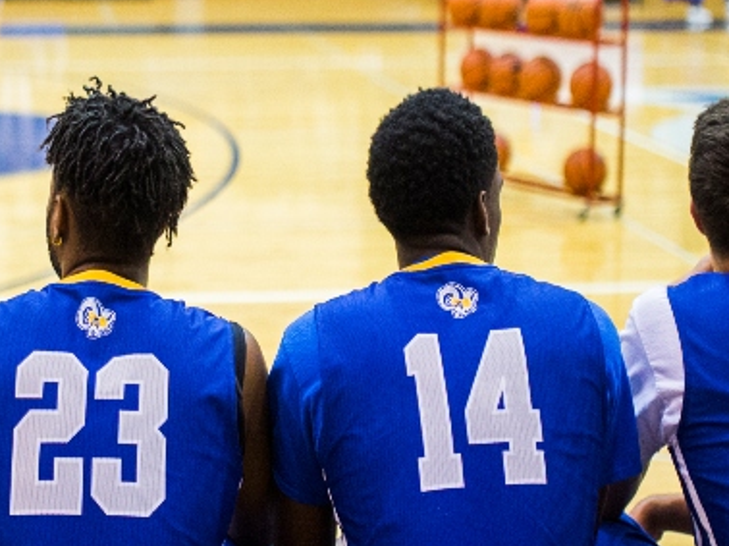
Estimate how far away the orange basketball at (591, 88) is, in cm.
829.7
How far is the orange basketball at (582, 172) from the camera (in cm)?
843.0
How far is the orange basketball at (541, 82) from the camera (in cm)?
853.1
